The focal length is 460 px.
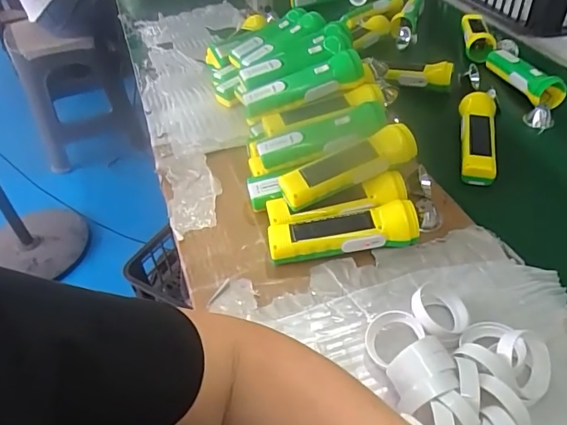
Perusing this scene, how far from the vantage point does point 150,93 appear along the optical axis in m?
0.802

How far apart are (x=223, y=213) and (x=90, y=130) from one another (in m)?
1.510

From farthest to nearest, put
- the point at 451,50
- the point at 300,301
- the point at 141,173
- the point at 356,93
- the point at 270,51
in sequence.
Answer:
the point at 141,173, the point at 451,50, the point at 270,51, the point at 356,93, the point at 300,301

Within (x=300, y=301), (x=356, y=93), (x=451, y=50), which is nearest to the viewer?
(x=300, y=301)

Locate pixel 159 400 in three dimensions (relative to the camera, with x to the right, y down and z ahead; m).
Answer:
(-0.067, 0.102, 0.260)

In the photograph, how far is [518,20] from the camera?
94.1cm

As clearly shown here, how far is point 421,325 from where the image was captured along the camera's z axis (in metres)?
0.424

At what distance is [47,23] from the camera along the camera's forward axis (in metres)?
1.591

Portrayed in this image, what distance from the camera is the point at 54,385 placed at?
198 mm

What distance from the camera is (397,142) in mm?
539

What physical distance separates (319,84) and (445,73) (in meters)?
0.291

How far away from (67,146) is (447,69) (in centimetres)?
161.5

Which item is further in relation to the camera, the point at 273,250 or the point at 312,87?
the point at 312,87

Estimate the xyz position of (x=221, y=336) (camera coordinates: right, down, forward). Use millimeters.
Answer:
(-40, 81, 310)

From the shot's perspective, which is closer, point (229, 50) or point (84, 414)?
point (84, 414)

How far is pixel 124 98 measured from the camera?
1820mm

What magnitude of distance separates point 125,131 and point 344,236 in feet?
5.052

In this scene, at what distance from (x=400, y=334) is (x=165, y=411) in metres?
0.253

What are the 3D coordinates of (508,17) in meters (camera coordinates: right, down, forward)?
(0.488, -0.423, 0.976)

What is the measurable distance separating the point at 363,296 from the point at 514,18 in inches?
32.36

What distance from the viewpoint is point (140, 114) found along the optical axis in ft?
6.052

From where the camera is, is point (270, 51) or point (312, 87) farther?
point (270, 51)

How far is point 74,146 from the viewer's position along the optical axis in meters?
1.888
